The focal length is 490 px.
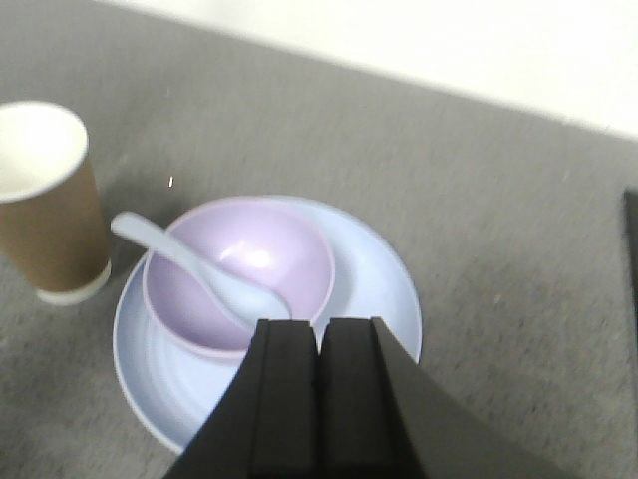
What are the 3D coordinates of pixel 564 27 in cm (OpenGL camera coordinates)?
(26.5, 21.1, -53.8)

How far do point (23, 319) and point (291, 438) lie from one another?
1.239 feet

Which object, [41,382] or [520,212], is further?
[520,212]

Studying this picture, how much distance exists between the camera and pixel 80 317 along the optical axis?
0.384m

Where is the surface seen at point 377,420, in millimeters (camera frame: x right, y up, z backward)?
(10, -33, -83)

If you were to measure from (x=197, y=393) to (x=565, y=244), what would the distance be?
14.10 inches

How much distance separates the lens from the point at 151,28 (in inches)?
26.91

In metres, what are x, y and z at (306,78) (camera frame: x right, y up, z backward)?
(-0.016, 0.184, -0.631)

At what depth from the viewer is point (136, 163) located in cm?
50.4

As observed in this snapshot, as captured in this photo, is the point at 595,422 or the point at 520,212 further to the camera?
the point at 520,212

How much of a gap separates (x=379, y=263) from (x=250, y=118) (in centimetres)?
25.5

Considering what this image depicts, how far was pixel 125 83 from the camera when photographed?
1.953ft

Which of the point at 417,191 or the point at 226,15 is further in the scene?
the point at 226,15

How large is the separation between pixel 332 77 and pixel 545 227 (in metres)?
0.317

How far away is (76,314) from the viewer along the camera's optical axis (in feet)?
1.265

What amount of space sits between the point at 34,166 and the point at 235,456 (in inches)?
14.25

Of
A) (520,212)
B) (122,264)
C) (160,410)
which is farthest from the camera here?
(520,212)

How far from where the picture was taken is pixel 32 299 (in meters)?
0.391

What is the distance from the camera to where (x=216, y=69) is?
63.1 centimetres

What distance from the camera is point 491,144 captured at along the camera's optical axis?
0.569 m

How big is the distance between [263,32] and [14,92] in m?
0.310

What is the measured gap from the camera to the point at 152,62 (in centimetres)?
63.0

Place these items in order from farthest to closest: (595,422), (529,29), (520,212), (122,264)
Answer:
(529,29), (520,212), (122,264), (595,422)
